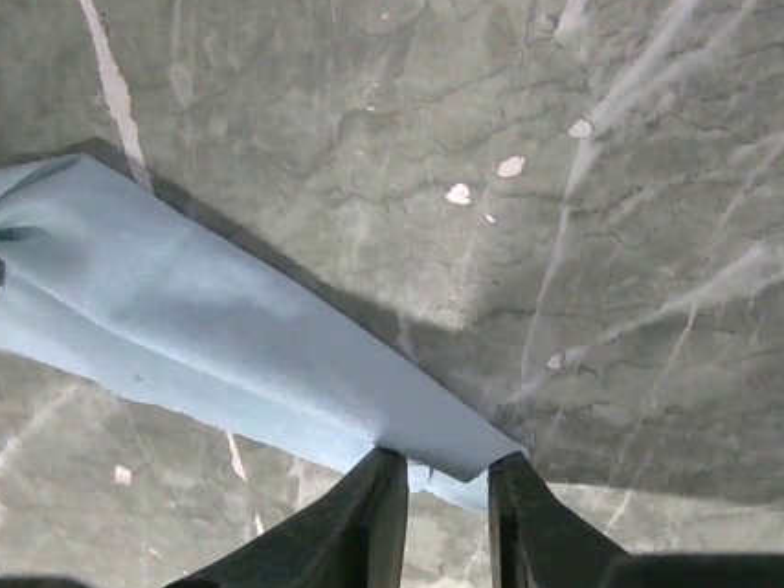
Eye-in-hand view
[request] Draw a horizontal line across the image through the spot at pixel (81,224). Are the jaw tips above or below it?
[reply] below
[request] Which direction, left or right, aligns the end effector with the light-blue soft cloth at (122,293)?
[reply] left
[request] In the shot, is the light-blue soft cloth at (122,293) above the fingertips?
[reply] yes
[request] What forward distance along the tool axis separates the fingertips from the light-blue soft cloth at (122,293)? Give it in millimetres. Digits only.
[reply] 26
